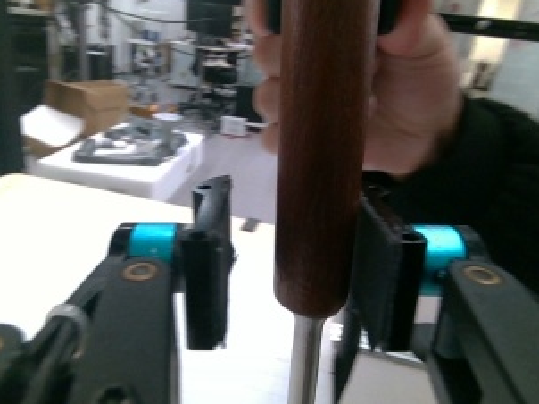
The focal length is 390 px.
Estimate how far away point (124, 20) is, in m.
4.50
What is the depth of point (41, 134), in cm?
230.3
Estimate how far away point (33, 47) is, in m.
3.27
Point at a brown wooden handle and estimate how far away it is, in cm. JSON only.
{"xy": [331, 4], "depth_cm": 7.5}
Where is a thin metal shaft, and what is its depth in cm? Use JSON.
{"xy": [307, 338], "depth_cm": 10.4}
